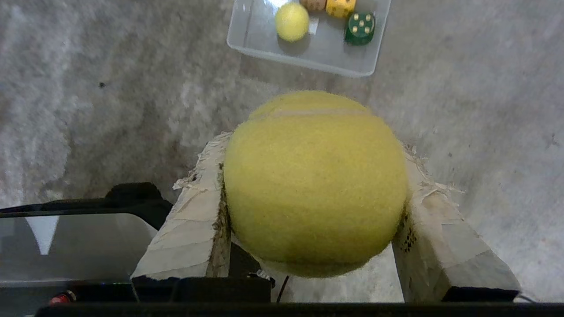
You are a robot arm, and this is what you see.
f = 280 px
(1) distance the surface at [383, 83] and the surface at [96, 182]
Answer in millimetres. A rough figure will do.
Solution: 647 millimeters
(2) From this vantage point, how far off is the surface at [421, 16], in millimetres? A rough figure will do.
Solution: 546 millimeters
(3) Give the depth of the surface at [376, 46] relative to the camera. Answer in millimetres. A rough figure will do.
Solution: 497 millimeters
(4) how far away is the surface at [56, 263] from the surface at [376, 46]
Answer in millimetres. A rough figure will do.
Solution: 587 millimeters
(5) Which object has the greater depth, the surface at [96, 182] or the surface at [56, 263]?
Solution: The surface at [96, 182]
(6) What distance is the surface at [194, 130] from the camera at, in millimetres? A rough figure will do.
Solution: 595 millimeters
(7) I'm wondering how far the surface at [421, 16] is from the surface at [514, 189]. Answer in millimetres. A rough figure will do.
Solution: 401 millimeters
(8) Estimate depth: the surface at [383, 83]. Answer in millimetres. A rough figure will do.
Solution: 562 millimeters
